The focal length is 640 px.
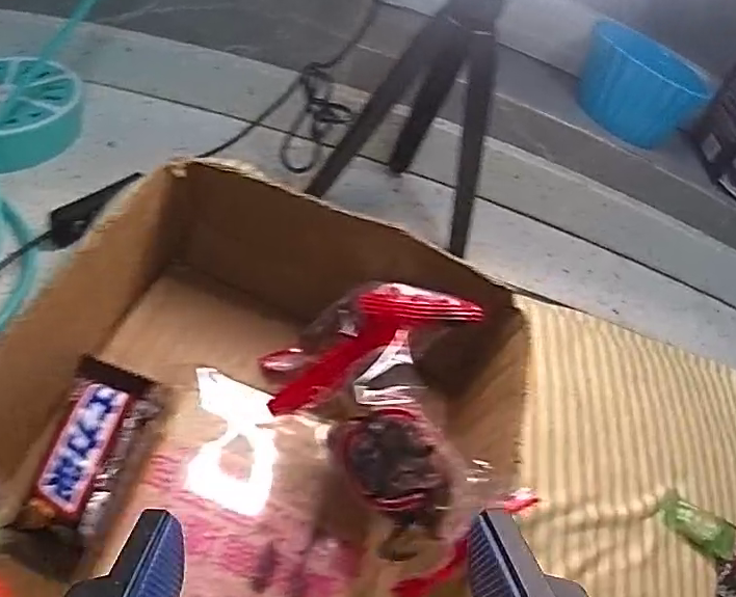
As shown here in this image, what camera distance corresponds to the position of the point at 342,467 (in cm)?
19.5

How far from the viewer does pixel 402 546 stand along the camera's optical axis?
0.188 metres

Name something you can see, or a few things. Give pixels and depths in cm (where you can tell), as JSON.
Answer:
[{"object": "chocolate bar", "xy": [84, 462], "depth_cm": 19.9}, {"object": "striped cloth", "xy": [630, 415], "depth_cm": 33.5}, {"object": "cardboard box", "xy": [474, 457]}, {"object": "clear bag", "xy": [391, 436]}]

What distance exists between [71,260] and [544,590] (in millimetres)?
189

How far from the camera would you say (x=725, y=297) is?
0.523 metres

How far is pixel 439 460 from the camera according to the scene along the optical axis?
19.0 cm

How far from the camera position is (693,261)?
505 millimetres

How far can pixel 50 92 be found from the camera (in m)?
0.391

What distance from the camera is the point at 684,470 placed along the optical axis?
319 millimetres

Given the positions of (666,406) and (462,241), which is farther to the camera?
(462,241)

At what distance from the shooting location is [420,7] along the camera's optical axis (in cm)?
51.9

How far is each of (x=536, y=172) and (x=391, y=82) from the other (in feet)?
0.537

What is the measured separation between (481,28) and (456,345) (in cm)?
18.0

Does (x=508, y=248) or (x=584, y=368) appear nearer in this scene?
(x=584, y=368)

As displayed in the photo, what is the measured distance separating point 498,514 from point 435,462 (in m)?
0.082

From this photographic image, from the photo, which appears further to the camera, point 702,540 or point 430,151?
point 430,151

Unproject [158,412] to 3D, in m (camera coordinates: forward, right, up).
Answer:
(0.212, -0.073, -0.039)

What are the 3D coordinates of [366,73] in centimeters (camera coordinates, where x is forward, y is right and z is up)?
(45.2, 0.0, 16.7)
